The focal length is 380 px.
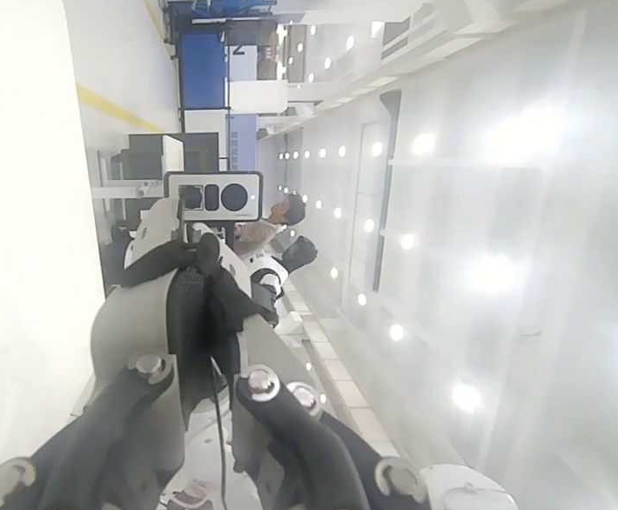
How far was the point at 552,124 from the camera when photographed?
470.7cm

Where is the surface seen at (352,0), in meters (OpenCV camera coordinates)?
(0.397, -2.961, 5.059)

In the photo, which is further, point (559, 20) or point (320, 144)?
point (320, 144)

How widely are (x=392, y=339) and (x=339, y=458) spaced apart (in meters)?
6.446

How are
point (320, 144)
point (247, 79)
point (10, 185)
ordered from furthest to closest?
point (320, 144) → point (247, 79) → point (10, 185)

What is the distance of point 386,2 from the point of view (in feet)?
16.830

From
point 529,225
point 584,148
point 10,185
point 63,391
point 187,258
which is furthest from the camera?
point 529,225

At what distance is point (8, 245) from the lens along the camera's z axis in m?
0.351

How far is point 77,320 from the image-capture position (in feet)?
1.741

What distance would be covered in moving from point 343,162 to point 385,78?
1333mm

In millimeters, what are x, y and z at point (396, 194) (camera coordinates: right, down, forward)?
(1188, -883, 6525)

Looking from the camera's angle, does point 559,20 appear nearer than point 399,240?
Yes

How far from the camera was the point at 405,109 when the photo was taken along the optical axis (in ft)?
21.089

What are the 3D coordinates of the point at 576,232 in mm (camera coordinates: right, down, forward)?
(2397, -170, 4474)

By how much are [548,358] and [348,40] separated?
201.99 inches

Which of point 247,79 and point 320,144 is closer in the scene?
point 247,79

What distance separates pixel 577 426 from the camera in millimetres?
4396

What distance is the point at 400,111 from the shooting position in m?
6.519

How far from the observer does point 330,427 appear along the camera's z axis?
8.4cm

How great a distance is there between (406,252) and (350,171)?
1.782 m

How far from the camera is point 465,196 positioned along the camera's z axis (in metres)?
5.529

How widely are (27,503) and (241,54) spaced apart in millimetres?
6623

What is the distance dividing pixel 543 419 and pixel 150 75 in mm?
5534
